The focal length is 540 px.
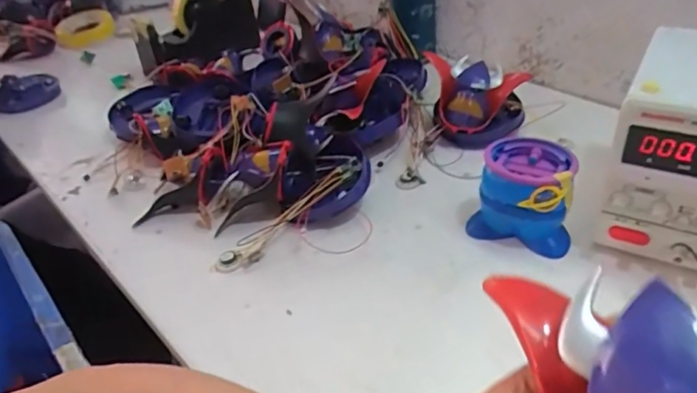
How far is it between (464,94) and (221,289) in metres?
0.354

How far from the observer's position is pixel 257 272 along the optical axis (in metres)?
0.515

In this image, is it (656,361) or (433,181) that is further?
(433,181)

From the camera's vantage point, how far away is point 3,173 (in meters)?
1.071

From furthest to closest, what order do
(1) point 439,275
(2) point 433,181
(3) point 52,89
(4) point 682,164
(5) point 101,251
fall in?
(3) point 52,89 > (2) point 433,181 > (5) point 101,251 > (1) point 439,275 > (4) point 682,164

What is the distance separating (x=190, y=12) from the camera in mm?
903

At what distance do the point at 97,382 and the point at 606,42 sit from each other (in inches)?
26.37

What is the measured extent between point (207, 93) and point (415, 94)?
0.882ft

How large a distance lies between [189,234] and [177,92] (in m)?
0.248

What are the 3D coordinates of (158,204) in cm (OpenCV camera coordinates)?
(-20.8, 0.9, 59.4)

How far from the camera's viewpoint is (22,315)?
2.144 feet

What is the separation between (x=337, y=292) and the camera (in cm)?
48.5

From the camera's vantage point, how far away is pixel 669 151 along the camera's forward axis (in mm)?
421

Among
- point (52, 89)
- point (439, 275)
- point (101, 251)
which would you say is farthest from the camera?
point (52, 89)

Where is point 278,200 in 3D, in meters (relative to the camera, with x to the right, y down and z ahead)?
(-0.073, 0.004, 0.565)

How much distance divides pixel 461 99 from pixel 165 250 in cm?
37.4

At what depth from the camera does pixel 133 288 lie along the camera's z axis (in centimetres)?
50.8

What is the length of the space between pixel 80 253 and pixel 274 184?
55.9 cm

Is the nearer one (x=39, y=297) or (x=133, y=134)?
(x=39, y=297)

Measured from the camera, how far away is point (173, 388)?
288 mm

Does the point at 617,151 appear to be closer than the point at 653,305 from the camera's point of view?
No

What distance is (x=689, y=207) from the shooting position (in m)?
0.433

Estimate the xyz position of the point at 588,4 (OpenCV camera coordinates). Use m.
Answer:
(0.297, -0.239, 0.672)
